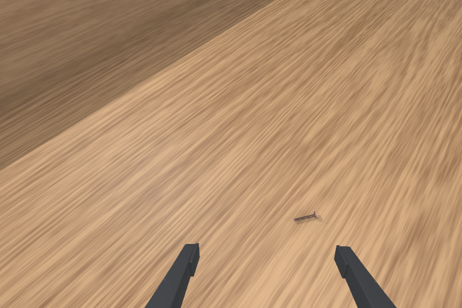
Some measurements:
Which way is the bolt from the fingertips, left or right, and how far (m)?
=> right 0.042 m
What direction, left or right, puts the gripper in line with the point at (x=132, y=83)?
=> left
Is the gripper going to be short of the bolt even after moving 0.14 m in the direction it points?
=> nope
